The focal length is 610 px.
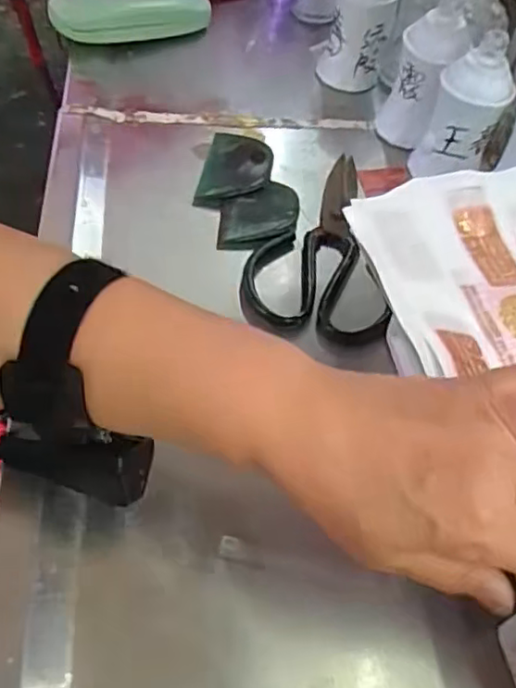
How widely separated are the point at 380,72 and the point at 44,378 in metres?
0.48

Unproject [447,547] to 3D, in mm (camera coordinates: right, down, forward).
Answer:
(71, 76, 230)

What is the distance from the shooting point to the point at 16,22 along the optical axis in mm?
1586

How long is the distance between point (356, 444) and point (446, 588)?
0.244 feet

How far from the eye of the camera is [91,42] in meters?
0.57

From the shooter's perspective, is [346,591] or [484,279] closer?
[346,591]

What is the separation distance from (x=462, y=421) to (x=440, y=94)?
0.32 meters

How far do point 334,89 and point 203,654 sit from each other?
1.647 ft

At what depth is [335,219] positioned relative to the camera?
0.47 m

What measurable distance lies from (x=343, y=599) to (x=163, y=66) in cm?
50.1

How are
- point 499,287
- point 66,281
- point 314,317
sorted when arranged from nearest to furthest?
point 66,281 → point 499,287 → point 314,317

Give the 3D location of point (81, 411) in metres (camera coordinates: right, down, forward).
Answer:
(-0.076, 0.029, 0.262)

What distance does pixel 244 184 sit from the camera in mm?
475

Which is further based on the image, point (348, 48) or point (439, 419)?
point (348, 48)

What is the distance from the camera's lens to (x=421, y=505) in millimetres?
227

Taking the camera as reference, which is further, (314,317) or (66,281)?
(314,317)

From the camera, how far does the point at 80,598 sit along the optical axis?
0.29 metres

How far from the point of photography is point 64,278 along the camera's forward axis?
0.846 feet

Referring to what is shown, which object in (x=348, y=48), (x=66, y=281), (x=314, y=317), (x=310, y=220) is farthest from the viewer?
(x=348, y=48)

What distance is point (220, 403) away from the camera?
25.2 cm

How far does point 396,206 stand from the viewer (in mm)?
394

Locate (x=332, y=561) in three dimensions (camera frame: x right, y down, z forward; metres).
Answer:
(0.038, 0.111, 0.317)

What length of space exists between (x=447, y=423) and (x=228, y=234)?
0.840 ft
